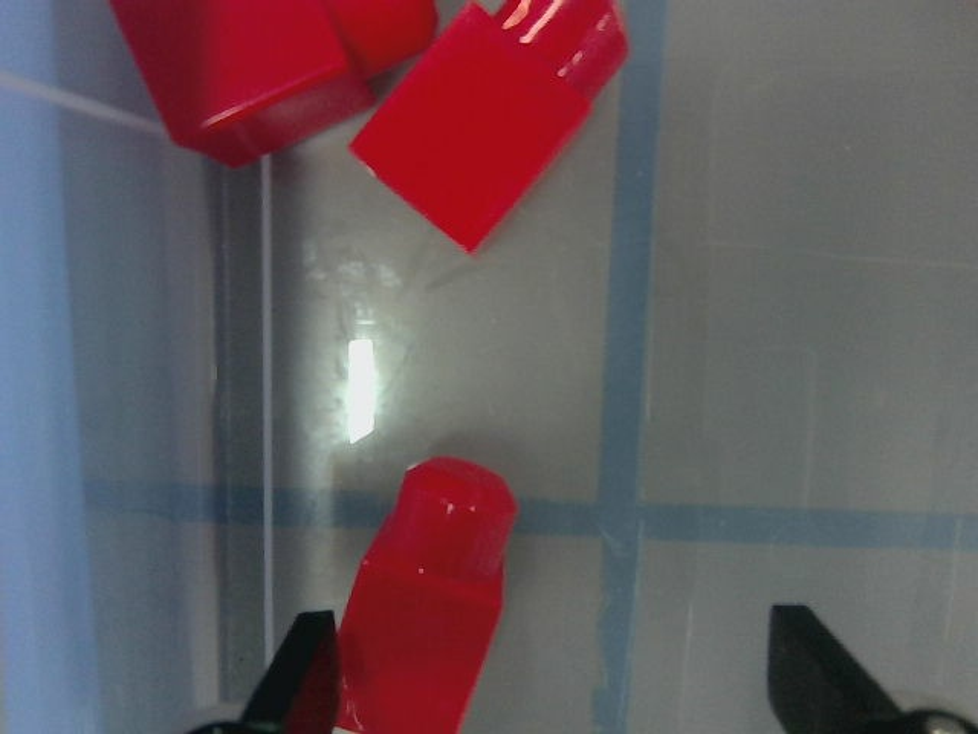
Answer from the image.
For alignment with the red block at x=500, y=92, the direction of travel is left.
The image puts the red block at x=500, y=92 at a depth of 5.4 in.
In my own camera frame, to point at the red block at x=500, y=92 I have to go up.
